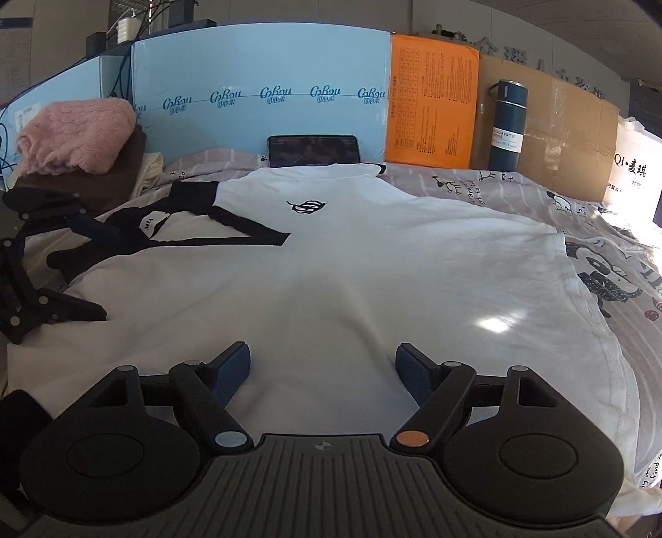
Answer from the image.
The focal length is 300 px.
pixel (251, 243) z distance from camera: 25.8 centimetres
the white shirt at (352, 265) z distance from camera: 23.2 centimetres
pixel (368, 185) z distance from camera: 36.7 centimetres
